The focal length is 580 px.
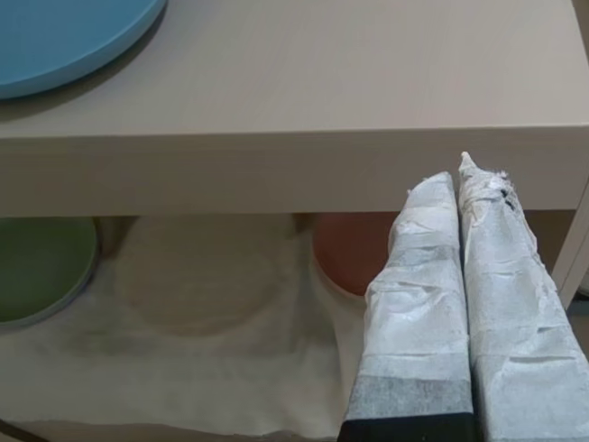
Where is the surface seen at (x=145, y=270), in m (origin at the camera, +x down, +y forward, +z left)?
(0.065, 0.821, 0.191)

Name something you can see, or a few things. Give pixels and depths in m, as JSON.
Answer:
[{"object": "green plate", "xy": [14, 267], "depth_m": 0.856}, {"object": "rumpled white cloth", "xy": [127, 370], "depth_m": 0.784}]

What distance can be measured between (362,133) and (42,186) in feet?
0.712

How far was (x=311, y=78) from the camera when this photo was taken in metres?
0.355

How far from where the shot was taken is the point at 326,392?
0.755 m

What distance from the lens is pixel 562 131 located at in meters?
0.308

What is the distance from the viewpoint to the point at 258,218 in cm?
82.1

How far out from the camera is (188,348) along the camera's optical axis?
2.490 ft

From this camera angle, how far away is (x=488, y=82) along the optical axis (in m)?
0.331

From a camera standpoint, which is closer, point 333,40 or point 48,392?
point 333,40

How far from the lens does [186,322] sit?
772 millimetres

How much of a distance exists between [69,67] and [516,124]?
10.15 inches

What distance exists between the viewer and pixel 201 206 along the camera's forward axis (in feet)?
1.406

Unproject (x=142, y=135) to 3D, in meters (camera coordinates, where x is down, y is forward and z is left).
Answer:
(-0.048, 0.352, 0.084)

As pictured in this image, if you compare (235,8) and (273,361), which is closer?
(235,8)

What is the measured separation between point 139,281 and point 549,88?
0.622m

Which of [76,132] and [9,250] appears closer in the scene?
[76,132]

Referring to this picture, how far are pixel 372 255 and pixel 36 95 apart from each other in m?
0.462
